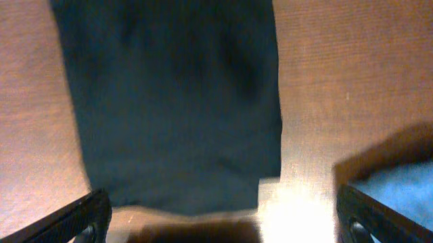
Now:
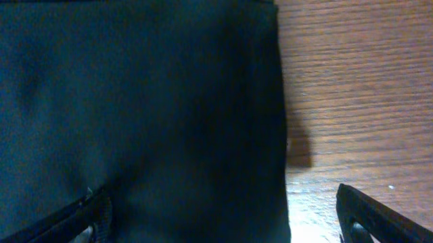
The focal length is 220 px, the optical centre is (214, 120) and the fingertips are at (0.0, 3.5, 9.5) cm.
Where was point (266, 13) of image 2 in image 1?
out of view
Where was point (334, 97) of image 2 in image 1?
[309, 38]
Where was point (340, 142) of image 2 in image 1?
[314, 69]
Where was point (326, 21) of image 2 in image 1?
out of view
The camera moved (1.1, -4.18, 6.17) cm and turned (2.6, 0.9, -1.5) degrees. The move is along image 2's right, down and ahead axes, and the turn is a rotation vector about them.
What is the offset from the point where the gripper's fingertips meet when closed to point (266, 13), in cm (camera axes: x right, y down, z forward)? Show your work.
Same point in image 1: out of view, so can't triangulate
Depth by eye ≈ 10.8 cm
Right of the camera = (x − centre x) × depth ÷ focal length = (266 − 214) × 10.8 ÷ 220 = 2.6 cm
Down from the camera = (y − centre y) × depth ÷ focal length = (13 − 120) × 10.8 ÷ 220 = -5.3 cm
Offset = (right, down, depth) − fingertips = (2.6, -5.3, 10.8) − (0.0, 3.5, 9.5) = (2.6, -8.8, 1.3) cm
If I closed now, would that point be between the fingertips? no
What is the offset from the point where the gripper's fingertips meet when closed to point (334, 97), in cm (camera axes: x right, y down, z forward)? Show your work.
Same point in image 1: (309, 38)
Lens distortion: small
Without the rotation = (309, 38) rotated by (-2.6, -0.9, 1.5) degrees = (305, 52)
Shift in y = 52 − 97 = -45 px
Pixels from centre = 52 − 120 = -68 px
Depth = (focal length × move down − pixels from centre × move ahead) ÷ shift = (220 × (-4.18) − (-68) × 6.17) ÷ (-45) = (-919.6 − (-419.56)) ÷ (-45) = -500.04 ÷ (-45) = 11.1 cm
Right of the camera = (x − centre x) × depth ÷ focal length = (334 − 214) × 11.1 ÷ 220 = 6.1 cm
Down from the camera = (y − centre y) × depth ÷ focal length = (97 − 120) × 11.1 ÷ 220 = -1.2 cm
Offset = (right, down, depth) − fingertips = (6.1, -1.2, 11.1) − (0.0, 3.5, 9.5) = (6.1, -4.7, 1.6) cm
If I closed now, would that point be between the fingertips? no
